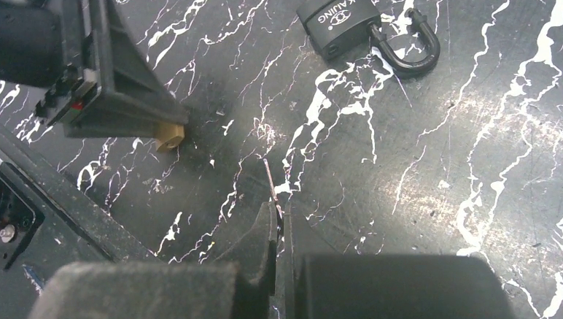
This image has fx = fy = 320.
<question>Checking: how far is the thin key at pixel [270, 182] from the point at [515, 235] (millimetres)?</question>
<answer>170 mm</answer>
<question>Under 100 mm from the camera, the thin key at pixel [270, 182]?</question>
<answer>No</answer>
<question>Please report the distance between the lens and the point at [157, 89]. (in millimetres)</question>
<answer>267 mm</answer>
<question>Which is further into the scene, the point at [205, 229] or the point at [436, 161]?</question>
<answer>The point at [205, 229]</answer>
